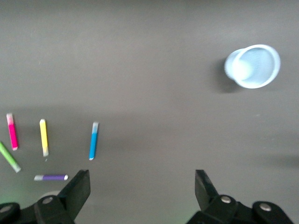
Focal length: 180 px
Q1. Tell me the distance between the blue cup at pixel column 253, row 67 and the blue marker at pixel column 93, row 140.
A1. Approx. 507 millimetres

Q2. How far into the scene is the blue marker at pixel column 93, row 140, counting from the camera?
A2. Approx. 585 millimetres

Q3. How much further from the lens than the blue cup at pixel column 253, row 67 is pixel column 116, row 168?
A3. Approx. 153 millimetres

